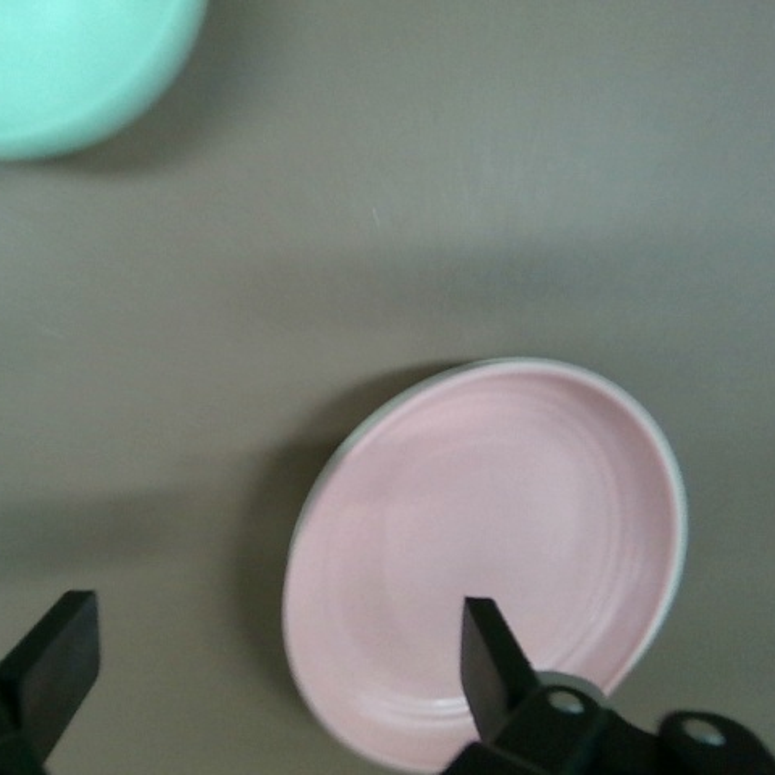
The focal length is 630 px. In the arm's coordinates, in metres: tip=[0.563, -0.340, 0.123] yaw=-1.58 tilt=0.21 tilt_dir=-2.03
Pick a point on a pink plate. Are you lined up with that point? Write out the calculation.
Pink plate: pixel (517, 483)
Going straight down, the gripper lands at: (245, 486)
Offset right in the image: about 0.125 m
Offset up in the image: about -0.004 m
Image right, in the arm's axes = (cos(yaw), sin(yaw)) = (cos(-1.58), sin(-1.58)) = (-0.009, -1.000)
Image up, in the arm's axes = (-sin(yaw), cos(yaw)) = (1.000, -0.009)
Move = offset right * image right + offset up * image up = 0.125 * (-0.009, -1.000) + (-0.004) * (1.000, -0.009) = (-0.005, -0.125) m
Target = tip + move = (0.563, -0.340) + (-0.005, -0.125) = (0.558, -0.465) m
Length of the move = sqrt((-0.005)^2 + (-0.125)^2) = 0.125 m
Lined up (within 0.02 m)? 0.125 >= 0.02, so no
